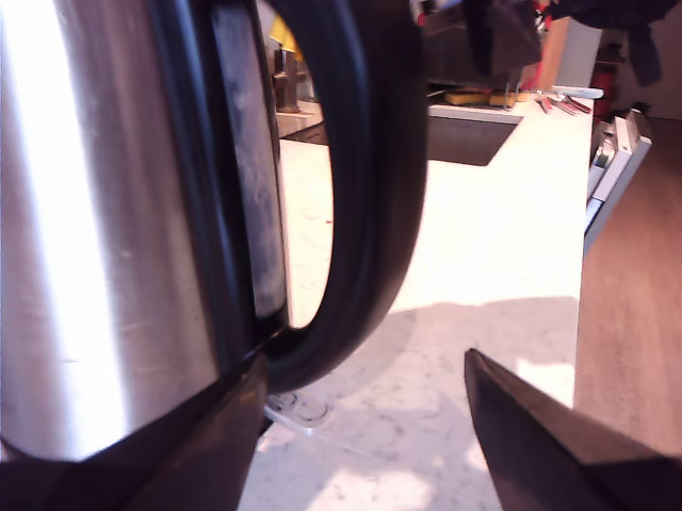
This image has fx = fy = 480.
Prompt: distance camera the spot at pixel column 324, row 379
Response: Approximately 10.9 in.

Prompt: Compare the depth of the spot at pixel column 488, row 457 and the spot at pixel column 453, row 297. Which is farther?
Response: Probably the spot at pixel column 453, row 297.

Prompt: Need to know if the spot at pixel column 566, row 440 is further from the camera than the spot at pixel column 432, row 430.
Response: No.

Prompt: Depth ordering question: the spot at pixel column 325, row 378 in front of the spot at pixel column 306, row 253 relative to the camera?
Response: Yes.

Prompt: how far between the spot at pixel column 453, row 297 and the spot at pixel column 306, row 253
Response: Around 5.4 in.

